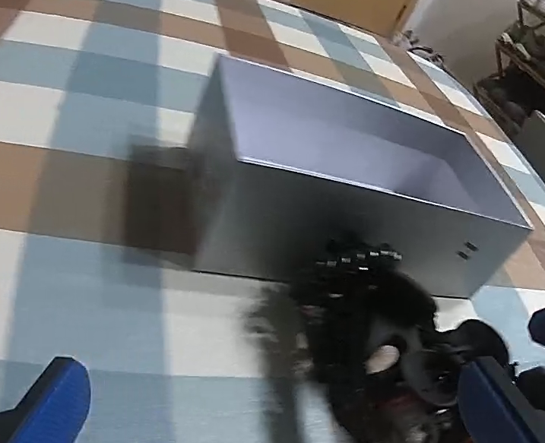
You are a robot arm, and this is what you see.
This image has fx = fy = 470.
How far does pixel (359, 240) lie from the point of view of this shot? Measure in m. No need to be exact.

0.21 m from the camera.

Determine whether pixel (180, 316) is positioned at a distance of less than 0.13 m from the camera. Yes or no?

No

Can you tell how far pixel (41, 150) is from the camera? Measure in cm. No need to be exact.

Estimated at 22 cm.

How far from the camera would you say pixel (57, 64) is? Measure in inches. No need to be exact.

The camera is 11 in from pixel (57, 64).

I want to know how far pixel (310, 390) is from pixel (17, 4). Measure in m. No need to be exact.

Close to 0.38 m.

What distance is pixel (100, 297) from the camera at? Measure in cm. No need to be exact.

About 18 cm.

